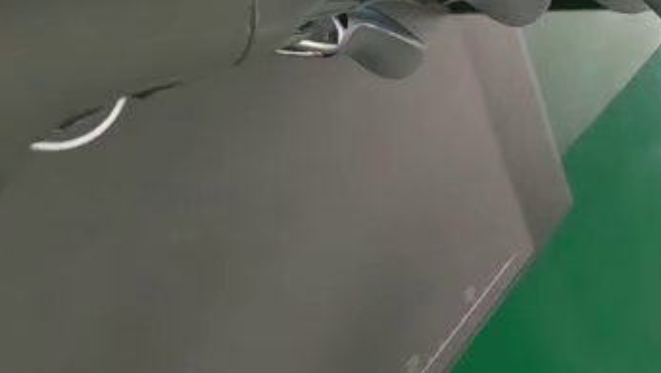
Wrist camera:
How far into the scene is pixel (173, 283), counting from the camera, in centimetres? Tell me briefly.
Pixel (173, 283) lies at roughly 29.6 centimetres from the camera.

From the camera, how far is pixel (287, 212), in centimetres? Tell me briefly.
The range from the camera to pixel (287, 212) is 32.8 centimetres.

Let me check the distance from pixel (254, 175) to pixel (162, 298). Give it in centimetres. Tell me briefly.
The distance from pixel (254, 175) to pixel (162, 298) is 5.5 centimetres.

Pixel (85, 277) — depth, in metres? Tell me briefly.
Looking through the camera, pixel (85, 277) is about 0.272 metres away.

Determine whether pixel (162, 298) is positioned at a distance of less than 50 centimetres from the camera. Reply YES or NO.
YES.

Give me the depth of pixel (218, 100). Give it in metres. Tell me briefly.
The camera is separated from pixel (218, 100) by 0.304 metres.

